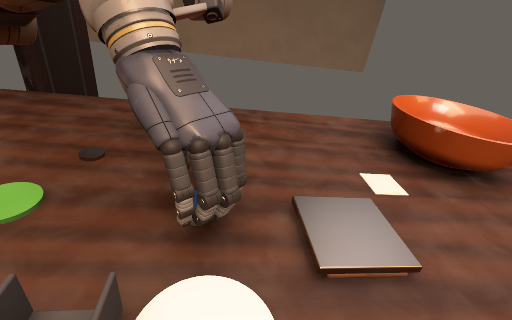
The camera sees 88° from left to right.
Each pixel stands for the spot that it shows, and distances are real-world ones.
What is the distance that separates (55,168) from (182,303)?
0.244 meters

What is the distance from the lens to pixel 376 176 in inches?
15.68

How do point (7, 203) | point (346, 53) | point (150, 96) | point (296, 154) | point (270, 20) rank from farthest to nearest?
1. point (346, 53)
2. point (270, 20)
3. point (296, 154)
4. point (7, 203)
5. point (150, 96)

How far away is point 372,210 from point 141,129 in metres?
0.362

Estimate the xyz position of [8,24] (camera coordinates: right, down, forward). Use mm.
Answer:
(-338, -185, 365)

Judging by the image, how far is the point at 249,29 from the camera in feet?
16.960

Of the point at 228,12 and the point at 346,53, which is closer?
the point at 228,12

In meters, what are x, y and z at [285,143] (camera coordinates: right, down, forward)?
(0.051, -0.028, 0.461)

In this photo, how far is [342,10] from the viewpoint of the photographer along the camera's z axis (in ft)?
17.005

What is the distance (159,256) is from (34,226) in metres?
0.120

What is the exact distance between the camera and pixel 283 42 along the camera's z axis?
536.0 cm

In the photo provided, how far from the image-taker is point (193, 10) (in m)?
0.271

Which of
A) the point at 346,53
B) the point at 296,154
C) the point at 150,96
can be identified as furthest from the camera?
the point at 346,53

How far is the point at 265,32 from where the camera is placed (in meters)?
5.229

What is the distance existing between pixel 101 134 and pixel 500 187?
2.057 ft

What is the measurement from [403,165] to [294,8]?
17.957ft

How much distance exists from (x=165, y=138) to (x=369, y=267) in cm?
20.1

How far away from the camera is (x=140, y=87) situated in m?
0.204

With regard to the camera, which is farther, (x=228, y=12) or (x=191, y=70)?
(x=228, y=12)

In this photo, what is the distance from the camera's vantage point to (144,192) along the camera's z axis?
0.994 feet

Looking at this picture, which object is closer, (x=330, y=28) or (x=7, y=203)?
(x=7, y=203)

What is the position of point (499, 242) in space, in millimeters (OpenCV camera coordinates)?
(280, 95, 307)

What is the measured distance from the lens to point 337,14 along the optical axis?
5209mm
